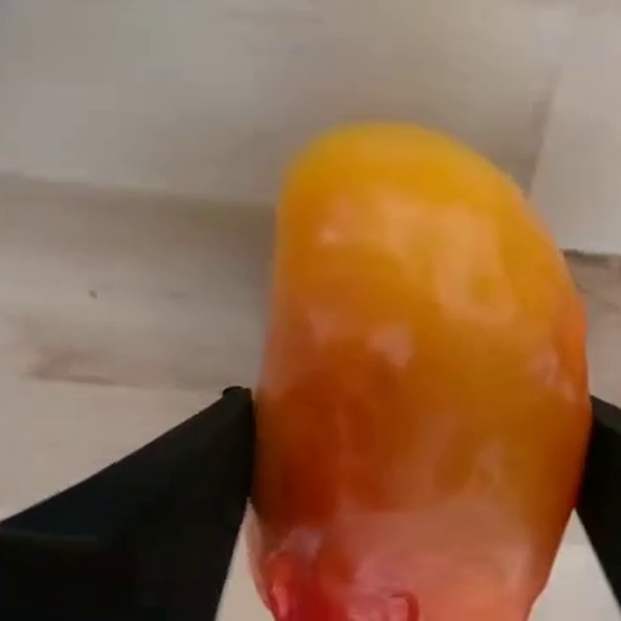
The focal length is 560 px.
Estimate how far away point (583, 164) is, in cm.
11.4
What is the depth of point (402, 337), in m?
0.08
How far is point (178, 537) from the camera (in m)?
0.07
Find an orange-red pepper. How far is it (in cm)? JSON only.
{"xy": [416, 361], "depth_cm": 8.0}
